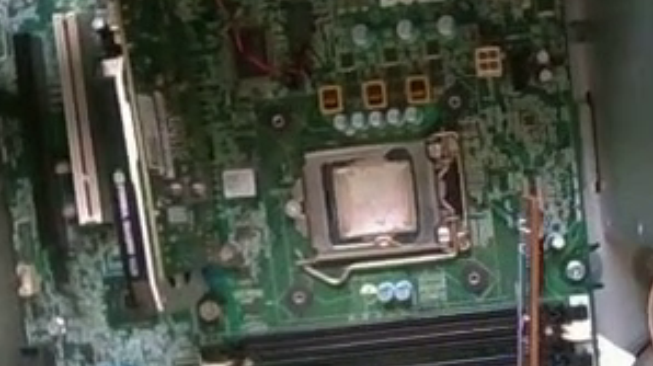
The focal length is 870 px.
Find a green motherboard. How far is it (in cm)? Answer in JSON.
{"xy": [347, 117], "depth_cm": 36.6}
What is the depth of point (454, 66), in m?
0.365
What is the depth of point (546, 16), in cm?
36.4
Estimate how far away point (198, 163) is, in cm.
35.0
